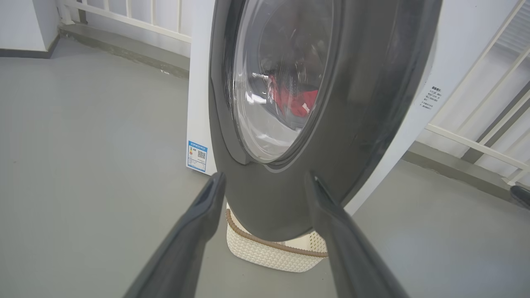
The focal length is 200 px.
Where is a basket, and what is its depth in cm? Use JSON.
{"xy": [293, 255], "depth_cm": 43.0}
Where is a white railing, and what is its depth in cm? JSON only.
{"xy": [104, 11], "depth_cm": 132.9}
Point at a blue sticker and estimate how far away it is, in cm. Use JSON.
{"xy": [197, 151], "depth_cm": 65.5}
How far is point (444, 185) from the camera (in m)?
1.069
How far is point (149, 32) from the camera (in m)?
1.383
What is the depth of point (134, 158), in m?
0.699
